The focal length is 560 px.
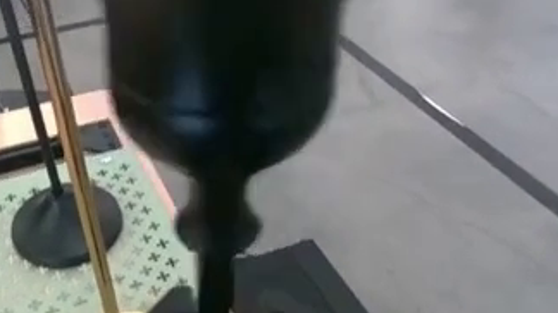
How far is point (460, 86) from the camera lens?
2.306 m

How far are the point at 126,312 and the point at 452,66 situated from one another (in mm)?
2320

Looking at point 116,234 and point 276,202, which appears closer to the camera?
point 116,234

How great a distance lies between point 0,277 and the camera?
291 millimetres

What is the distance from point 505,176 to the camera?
1880 millimetres

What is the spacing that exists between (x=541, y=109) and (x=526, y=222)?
24.93 inches

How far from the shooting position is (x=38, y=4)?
5.44 inches

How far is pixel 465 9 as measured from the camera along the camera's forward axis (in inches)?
112.47

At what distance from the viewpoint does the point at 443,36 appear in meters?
2.633

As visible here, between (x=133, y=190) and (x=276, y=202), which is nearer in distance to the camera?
(x=133, y=190)

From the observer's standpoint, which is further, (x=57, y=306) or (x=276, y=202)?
(x=276, y=202)

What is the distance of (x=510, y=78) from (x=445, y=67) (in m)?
0.236

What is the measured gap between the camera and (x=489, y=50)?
2535mm

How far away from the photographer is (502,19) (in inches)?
109.12

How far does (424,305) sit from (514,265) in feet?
0.961

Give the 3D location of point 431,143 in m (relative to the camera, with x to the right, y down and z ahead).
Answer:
(0.497, -0.036, 2.006)

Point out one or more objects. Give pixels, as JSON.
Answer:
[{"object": "cup", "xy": [224, 7]}]

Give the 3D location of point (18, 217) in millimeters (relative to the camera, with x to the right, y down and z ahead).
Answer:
(-159, 36, 317)
